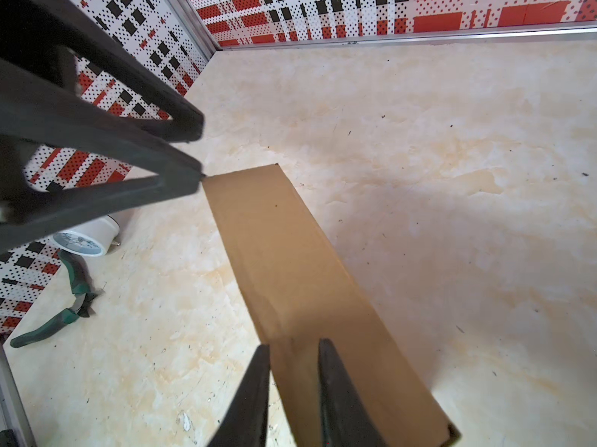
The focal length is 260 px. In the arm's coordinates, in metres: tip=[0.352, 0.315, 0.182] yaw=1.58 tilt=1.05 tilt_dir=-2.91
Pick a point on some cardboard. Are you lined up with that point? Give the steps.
Cardboard: pixel (305, 300)
Spot straight below the gripper: (294, 361)
Gap right in the image: about 0.003 m
Gap up in the image: about 0.023 m
Image right, in the arm's axes = (cos(yaw), sin(yaw)) = (cos(1.58), sin(1.58)) = (-0.009, 1.000)
Image up, in the arm's axes = (-sin(yaw), cos(yaw)) = (-1.000, -0.009)
Move = gap right * image right + gap up * image up = 0.003 * (-0.009, 1.000) + 0.023 * (-1.000, -0.009) = (-0.023, 0.003) m
Target = tip + move = (0.352, 0.315) + (-0.023, 0.003) = (0.329, 0.318) m
Length of the move = sqrt((-0.023)^2 + 0.003^2) = 0.023 m
Lined up (within 0.02 m)? 0.023 >= 0.02, so no
